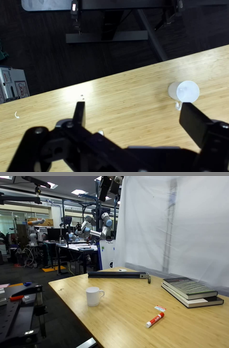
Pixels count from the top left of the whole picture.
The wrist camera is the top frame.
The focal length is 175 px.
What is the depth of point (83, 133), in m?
0.105
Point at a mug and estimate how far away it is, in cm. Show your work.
Position in the image: (188, 92)
Edges: (172, 98), (197, 84)
Size in pixels = √((197 − 172)² + (98 − 84)²) = 29 px
Physical size ≈ 9.0 cm
Distance = focal length × physical size ÷ size in pixels = 175 × 9.0 ÷ 29 = 54.3 cm
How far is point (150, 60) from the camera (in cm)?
141.0
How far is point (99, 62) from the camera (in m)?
1.415
